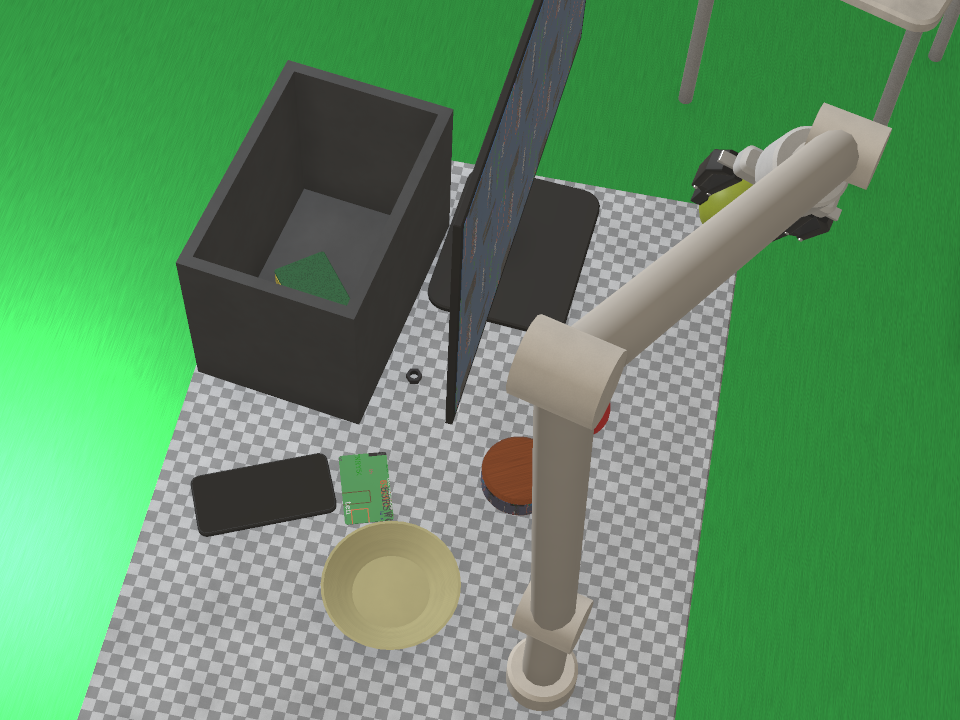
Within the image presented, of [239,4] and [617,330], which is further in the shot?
[239,4]

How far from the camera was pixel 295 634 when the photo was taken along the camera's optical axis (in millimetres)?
1766

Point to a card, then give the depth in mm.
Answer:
(365,488), 1858 mm

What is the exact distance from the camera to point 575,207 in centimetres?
206.2

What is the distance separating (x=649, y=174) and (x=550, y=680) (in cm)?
169.8

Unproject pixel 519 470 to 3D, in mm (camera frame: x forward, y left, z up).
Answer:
(1839, -44, -122)

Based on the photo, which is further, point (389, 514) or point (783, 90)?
point (783, 90)

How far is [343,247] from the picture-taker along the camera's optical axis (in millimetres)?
2026

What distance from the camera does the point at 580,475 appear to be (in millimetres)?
1209

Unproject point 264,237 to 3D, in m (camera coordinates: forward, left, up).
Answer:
(1.973, 0.255, 0.145)

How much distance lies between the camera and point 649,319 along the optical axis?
1124 millimetres

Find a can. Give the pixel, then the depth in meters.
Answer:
(509, 475), 1.835 meters

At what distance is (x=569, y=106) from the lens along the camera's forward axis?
10.867ft

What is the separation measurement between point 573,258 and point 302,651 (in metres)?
0.587

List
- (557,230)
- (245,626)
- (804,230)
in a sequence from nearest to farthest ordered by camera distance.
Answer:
1. (804,230)
2. (245,626)
3. (557,230)

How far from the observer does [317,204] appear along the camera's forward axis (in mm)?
2058

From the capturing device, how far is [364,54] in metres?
3.364

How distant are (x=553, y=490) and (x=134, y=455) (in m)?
1.765

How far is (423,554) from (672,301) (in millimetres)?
733
